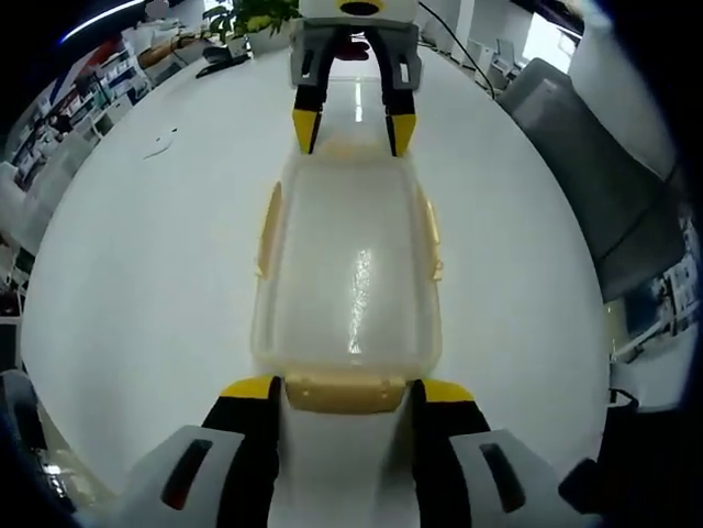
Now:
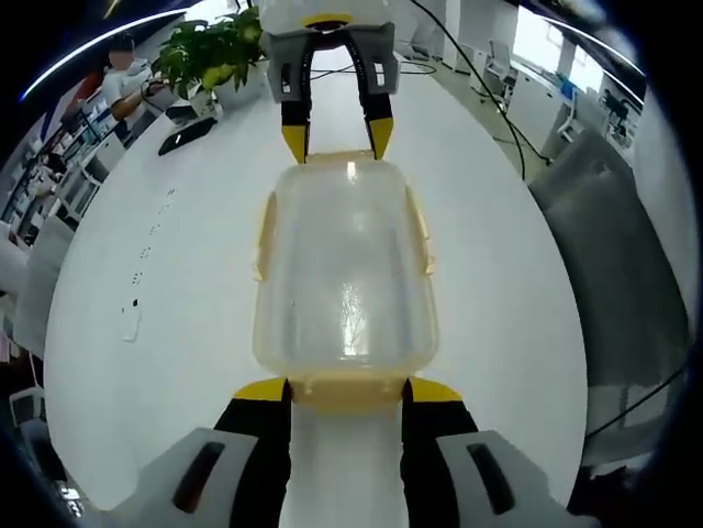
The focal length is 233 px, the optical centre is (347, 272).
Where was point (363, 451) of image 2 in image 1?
[365, 167]
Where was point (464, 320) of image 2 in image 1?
[439, 123]
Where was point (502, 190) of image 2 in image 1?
[471, 94]
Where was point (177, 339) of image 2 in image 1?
[212, 133]
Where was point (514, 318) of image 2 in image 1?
[482, 135]
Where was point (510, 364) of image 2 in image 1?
[484, 153]
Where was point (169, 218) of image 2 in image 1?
[214, 94]
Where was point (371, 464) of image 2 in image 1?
[374, 178]
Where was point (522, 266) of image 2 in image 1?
[485, 120]
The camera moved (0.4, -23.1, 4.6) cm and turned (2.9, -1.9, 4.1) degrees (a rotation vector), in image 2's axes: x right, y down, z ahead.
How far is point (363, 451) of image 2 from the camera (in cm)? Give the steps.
Same point in image 1: (365, 167)
Lens distortion: too large to triangulate
Estimated depth ~ 14.9 cm
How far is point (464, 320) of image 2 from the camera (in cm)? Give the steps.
Same point in image 1: (439, 123)
Lens distortion: too large to triangulate
Estimated depth ~ 19.4 cm
